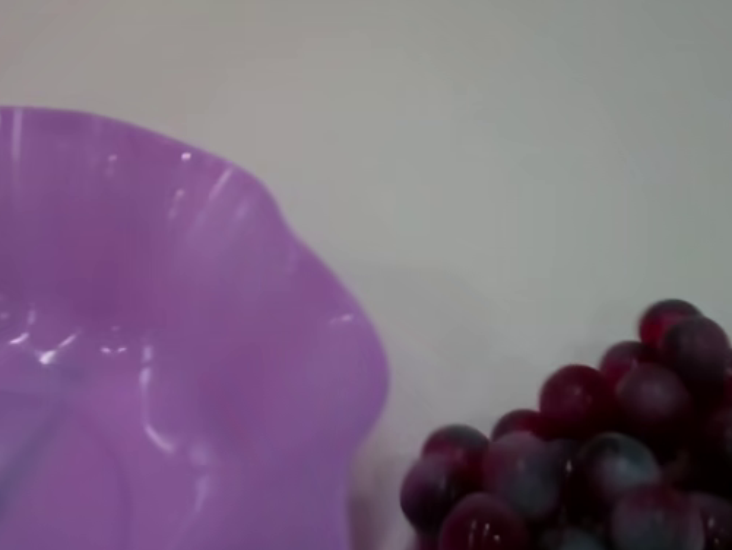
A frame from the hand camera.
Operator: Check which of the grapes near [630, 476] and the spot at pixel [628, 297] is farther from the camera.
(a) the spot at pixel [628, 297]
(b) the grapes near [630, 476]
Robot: a
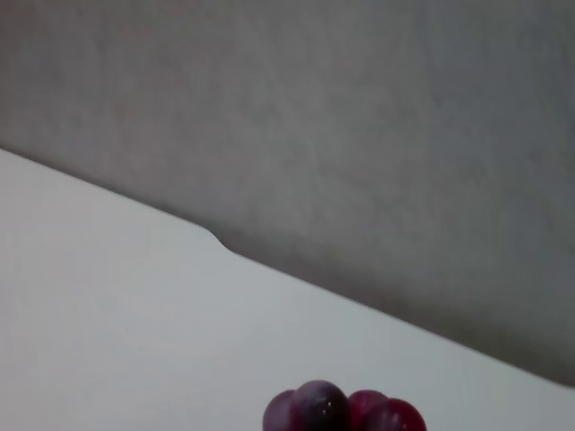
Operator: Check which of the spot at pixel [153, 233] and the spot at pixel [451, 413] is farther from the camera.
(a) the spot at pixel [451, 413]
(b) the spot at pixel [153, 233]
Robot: b
